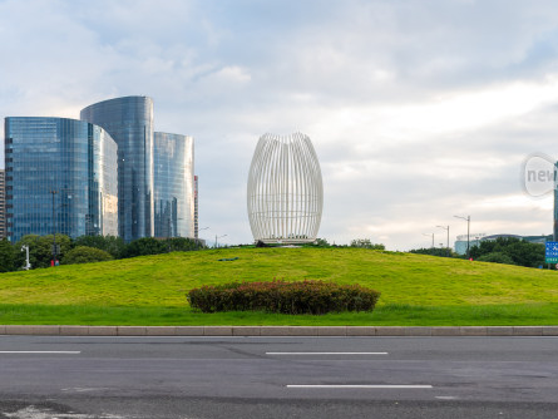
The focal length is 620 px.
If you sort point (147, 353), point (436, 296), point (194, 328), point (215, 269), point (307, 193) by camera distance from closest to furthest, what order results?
1. point (147, 353)
2. point (194, 328)
3. point (436, 296)
4. point (215, 269)
5. point (307, 193)

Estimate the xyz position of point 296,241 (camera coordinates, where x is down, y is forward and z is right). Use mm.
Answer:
(2078, 40249, 1178)

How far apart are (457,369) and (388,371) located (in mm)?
1128

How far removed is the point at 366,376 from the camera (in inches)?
360

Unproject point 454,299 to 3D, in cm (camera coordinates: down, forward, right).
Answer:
(346, 2372, 679)

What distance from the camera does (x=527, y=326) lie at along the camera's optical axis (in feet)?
48.9

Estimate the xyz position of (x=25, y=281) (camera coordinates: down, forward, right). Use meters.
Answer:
(3.38, 29.65, -11.90)

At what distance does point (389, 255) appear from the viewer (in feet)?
120

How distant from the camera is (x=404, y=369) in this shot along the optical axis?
9.74 m

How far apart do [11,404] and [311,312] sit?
1082 centimetres

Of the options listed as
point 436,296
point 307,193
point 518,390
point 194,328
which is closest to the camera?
point 518,390

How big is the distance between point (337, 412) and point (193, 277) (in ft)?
72.3

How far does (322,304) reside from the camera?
57.3 feet

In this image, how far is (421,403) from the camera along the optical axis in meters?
7.40

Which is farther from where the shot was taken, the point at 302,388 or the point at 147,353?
the point at 147,353

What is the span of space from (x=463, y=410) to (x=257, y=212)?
33.6 metres

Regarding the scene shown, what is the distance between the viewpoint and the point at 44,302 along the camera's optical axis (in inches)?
948

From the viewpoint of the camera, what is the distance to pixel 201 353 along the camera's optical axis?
11770 mm

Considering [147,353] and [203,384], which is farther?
[147,353]

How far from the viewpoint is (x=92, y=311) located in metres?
18.2

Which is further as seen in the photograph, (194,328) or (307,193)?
(307,193)

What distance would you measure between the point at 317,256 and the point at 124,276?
10.4m

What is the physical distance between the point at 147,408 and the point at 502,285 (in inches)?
899
